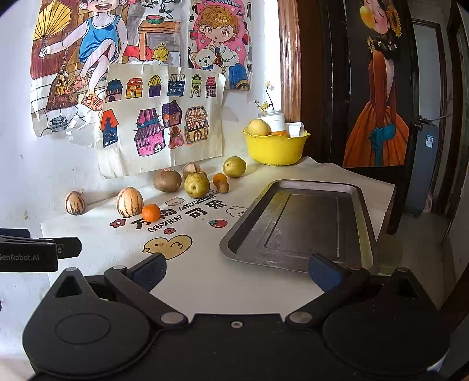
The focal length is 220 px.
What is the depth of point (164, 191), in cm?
46.0
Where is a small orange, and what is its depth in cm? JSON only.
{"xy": [150, 212], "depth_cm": 34.4}
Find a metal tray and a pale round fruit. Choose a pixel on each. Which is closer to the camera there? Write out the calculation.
Metal tray: pixel (297, 219), depth ≈ 35.6 cm
Pale round fruit: pixel (258, 127), depth ≈ 56.3 cm
Comparison: 35.6 < 56.3
Answer: metal tray
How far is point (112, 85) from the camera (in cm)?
35.4
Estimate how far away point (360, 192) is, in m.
0.40
